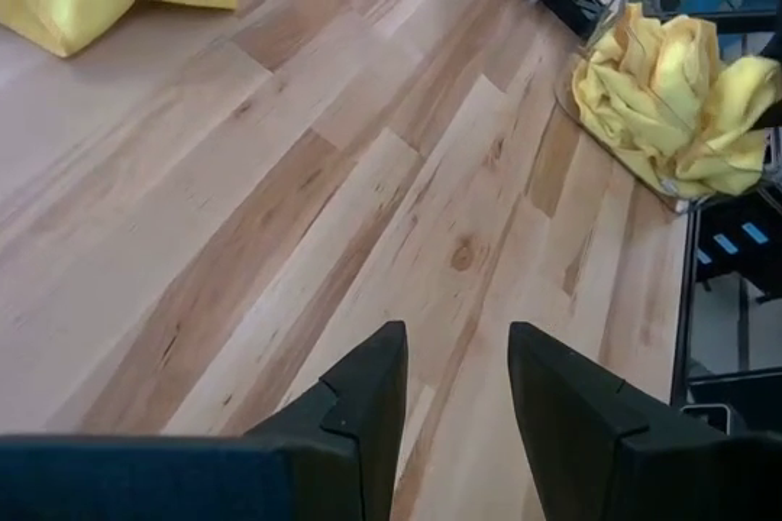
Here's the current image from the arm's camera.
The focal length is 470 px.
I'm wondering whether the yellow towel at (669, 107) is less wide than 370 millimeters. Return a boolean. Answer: true
